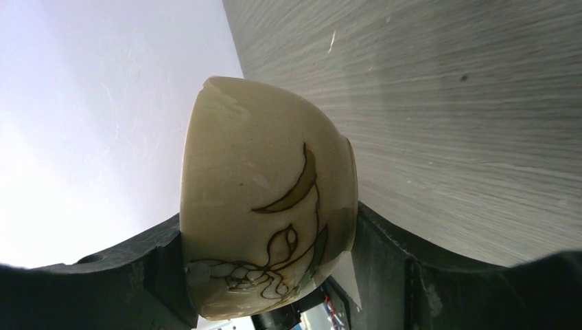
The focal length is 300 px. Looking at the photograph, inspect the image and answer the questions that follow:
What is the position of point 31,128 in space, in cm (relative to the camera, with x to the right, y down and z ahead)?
(-54.6, -8.6, 62.6)

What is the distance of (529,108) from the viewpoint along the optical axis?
137mm

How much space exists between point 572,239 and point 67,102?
0.809 meters

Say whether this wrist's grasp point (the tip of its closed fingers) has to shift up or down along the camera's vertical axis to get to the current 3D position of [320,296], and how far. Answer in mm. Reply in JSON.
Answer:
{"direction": "down", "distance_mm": 223}

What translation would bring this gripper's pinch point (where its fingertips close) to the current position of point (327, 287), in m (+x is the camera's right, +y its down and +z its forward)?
(0.078, 0.204, 0.407)

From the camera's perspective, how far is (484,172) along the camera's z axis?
0.170 metres

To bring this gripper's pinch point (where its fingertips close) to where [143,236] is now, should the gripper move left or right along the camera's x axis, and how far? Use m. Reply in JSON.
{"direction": "left", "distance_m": 0.044}

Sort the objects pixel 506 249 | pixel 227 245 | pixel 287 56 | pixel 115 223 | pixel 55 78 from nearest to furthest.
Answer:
1. pixel 227 245
2. pixel 506 249
3. pixel 287 56
4. pixel 55 78
5. pixel 115 223

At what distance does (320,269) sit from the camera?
0.114 meters

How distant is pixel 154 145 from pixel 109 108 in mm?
124

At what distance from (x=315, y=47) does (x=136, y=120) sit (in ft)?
1.765

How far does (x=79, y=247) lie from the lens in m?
0.708

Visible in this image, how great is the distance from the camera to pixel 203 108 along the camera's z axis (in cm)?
10.1

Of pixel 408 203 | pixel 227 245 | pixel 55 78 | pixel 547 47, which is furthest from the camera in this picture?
pixel 55 78

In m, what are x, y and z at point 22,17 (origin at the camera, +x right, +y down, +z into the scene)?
(-0.524, -0.299, 0.583)

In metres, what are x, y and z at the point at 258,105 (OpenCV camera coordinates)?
(-0.010, -0.023, 0.106)

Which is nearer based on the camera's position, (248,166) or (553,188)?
(248,166)

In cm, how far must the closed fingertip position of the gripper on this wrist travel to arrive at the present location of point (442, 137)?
11.8

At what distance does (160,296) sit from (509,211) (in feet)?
0.588

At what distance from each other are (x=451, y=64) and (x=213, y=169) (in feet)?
0.491

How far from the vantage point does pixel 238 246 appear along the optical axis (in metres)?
0.098

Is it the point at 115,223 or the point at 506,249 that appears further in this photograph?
the point at 115,223

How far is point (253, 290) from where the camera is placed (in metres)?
0.106

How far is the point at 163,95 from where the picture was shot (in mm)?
697

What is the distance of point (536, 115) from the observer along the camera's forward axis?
0.135 meters

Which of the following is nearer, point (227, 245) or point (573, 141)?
point (227, 245)

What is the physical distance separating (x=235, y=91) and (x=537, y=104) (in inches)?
5.31
